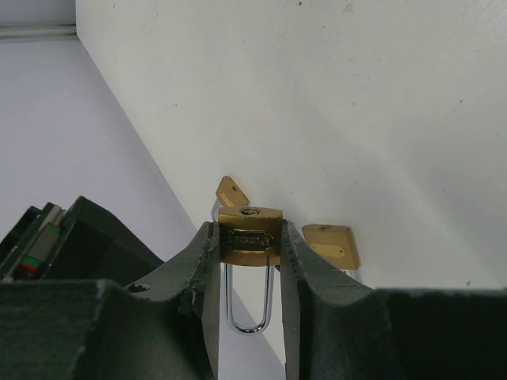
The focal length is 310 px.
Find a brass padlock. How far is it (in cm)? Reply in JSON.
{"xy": [250, 229], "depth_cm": 14.0}
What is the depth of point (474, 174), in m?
0.243
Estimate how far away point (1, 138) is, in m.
0.599
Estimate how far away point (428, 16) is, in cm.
22.8
